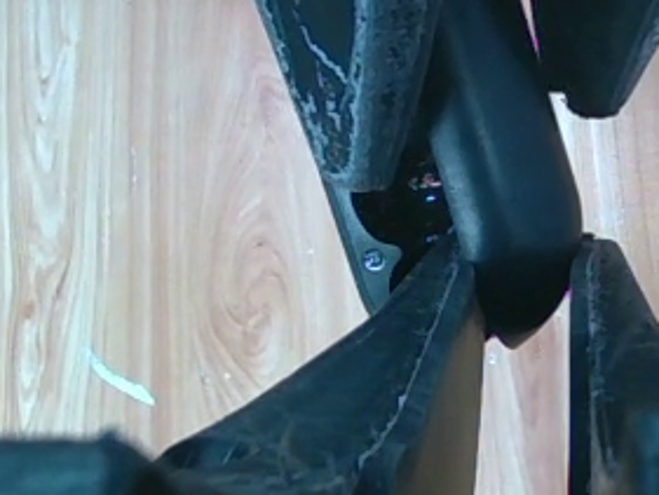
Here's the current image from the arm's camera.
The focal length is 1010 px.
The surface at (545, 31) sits 5 in from the camera.
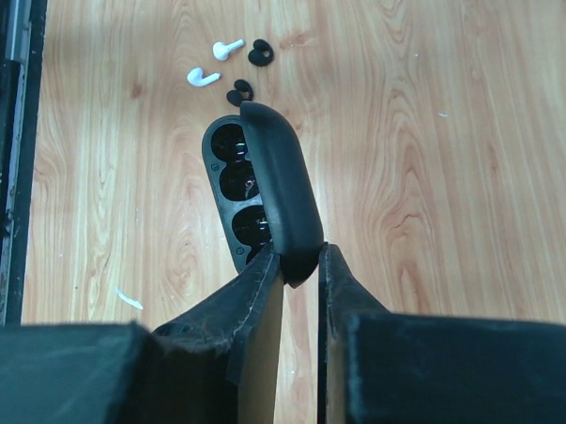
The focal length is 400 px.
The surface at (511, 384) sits 1 in from the camera.
